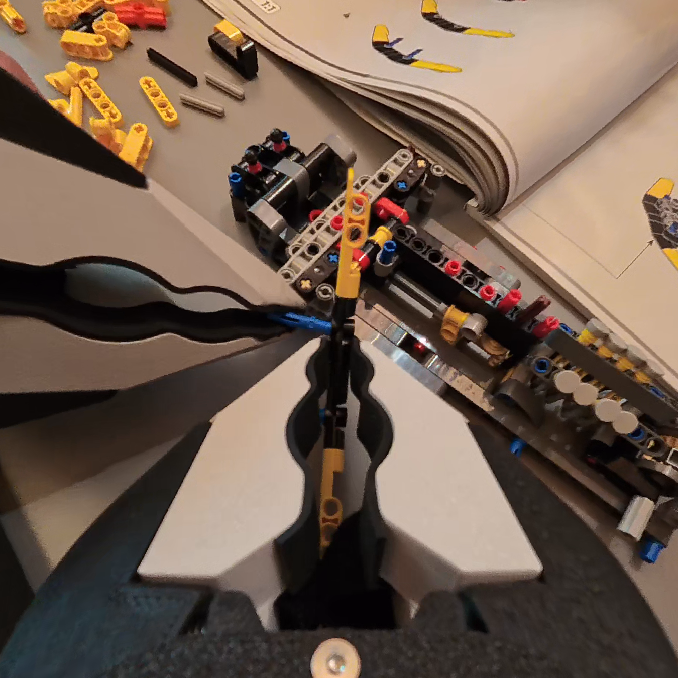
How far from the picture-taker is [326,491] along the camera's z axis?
13.5 centimetres

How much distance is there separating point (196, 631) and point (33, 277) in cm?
10.6

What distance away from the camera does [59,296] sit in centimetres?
11.7

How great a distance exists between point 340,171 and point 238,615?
0.180 m

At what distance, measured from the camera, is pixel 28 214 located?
0.311 feet

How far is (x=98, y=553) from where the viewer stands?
6.3 centimetres

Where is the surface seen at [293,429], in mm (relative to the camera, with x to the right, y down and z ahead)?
(-11, 22, 92)

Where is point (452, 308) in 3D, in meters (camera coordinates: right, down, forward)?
(0.045, -0.011, 0.163)

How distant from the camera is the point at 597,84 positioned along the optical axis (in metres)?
0.213

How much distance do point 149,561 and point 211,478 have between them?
1.9 cm

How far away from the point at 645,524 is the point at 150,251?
0.625 feet

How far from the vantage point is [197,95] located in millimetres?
231

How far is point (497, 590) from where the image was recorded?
5.7 centimetres

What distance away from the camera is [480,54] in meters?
0.213

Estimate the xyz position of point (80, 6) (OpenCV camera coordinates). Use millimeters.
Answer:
(-136, -171, 237)

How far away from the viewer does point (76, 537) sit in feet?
0.452
